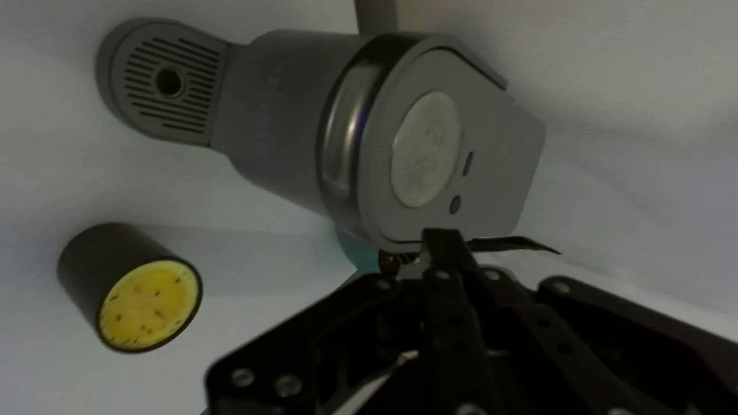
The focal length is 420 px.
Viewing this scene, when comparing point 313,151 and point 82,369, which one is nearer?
point 313,151

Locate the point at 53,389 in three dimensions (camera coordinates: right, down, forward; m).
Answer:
(-0.312, 0.180, 0.419)

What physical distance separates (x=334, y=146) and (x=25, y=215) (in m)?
0.301

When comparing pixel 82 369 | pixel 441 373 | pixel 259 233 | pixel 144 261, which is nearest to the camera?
pixel 441 373

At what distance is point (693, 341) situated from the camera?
0.098 m

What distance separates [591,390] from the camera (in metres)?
0.074

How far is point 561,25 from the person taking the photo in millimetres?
614

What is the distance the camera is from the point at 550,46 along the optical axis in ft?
2.104

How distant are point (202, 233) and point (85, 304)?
0.529ft

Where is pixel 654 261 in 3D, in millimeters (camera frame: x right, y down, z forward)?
(485, 92, 721)

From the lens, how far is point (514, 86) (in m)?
0.715

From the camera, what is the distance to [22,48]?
0.320 m

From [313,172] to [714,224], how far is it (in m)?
0.669

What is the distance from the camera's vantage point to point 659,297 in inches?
29.54

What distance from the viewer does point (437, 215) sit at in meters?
0.276

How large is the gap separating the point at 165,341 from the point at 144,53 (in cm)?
25.4

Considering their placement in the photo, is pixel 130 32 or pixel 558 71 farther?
pixel 558 71

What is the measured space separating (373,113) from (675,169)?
0.606 metres

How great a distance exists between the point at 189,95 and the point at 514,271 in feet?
2.546

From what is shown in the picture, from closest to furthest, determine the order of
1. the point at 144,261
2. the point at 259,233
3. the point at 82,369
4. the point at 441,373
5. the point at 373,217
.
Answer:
the point at 441,373, the point at 373,217, the point at 144,261, the point at 82,369, the point at 259,233

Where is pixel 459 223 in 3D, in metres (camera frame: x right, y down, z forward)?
(0.064, 0.011, 0.303)

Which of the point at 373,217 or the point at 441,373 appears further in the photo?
the point at 373,217

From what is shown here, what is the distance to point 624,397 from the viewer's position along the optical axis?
0.073 meters
